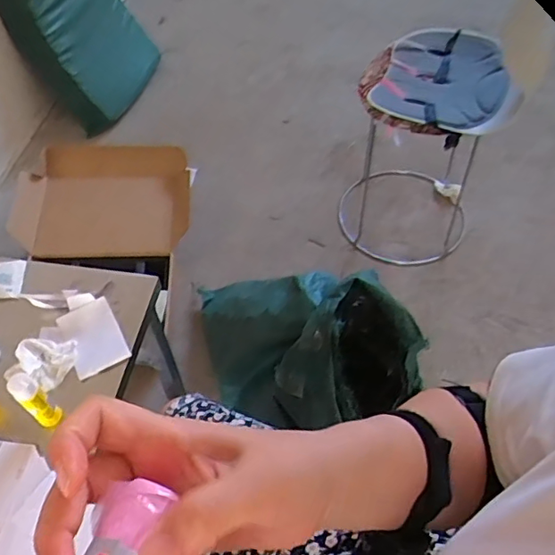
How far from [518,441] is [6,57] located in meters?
2.038

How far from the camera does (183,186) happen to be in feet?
5.283

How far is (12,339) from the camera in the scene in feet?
3.009

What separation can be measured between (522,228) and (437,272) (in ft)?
0.897

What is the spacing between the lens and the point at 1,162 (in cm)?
199.8

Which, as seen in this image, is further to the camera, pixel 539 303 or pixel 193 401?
pixel 539 303

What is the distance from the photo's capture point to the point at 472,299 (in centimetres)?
149.8

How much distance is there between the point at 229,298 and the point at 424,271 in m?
0.568

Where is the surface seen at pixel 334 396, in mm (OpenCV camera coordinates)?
(101, 212, 977)

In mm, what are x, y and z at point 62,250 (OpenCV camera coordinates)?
(-613, -77, 1560)

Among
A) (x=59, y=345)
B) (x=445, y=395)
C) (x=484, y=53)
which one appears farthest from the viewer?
(x=484, y=53)

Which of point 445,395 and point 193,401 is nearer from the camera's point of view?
point 445,395

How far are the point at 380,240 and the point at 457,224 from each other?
23.1 cm

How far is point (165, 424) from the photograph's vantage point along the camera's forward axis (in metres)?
0.254

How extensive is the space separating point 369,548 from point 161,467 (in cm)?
16.9

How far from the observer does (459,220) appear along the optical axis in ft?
5.364

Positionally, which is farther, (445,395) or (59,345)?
(59,345)

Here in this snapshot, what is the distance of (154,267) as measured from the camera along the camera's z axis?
1.589m

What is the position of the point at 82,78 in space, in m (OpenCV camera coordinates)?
(-0.760, -0.778, 2.138)

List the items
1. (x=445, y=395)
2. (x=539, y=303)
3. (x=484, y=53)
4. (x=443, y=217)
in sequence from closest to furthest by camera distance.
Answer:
(x=445, y=395) → (x=484, y=53) → (x=539, y=303) → (x=443, y=217)

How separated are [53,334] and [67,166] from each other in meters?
1.025

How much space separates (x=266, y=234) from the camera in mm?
1691

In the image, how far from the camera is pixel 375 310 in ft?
3.259
